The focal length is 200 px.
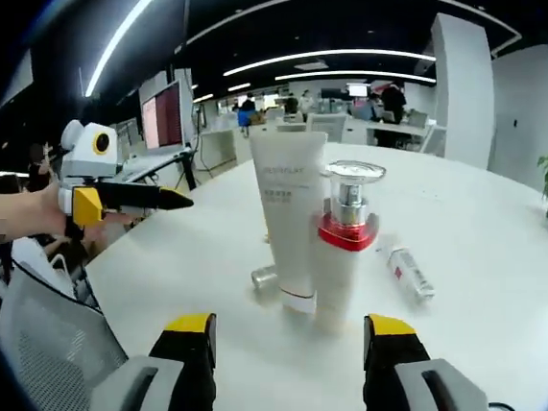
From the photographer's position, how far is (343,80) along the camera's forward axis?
4.572 meters

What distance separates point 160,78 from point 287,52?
9.686ft

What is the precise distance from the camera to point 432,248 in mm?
257

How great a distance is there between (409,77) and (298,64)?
3.039 metres

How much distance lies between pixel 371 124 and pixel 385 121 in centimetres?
54.4

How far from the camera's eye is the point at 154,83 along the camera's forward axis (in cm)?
323.3

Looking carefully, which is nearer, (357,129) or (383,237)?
(383,237)

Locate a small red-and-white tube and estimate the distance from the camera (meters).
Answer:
[410,274], 0.192 meters

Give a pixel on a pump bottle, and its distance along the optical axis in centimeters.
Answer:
(345, 256), 12.5 centimeters

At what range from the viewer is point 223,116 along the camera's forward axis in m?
3.207

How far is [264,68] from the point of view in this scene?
465.6 centimetres

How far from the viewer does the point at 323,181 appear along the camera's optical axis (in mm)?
131

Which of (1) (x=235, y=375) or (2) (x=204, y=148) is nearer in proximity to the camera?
(1) (x=235, y=375)

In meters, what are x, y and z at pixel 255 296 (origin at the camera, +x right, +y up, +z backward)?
(-0.024, -0.115, -0.239)

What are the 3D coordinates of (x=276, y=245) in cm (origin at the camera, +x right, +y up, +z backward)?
(0.2, -3.5, -17.5)

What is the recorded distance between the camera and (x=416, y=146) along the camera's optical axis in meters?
2.426

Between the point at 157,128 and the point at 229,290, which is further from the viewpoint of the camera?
the point at 157,128

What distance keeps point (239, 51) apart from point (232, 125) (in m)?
2.374

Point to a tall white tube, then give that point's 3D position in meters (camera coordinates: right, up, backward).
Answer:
[290, 223], at (0.013, -0.014, -0.157)

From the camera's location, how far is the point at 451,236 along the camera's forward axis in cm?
26.8
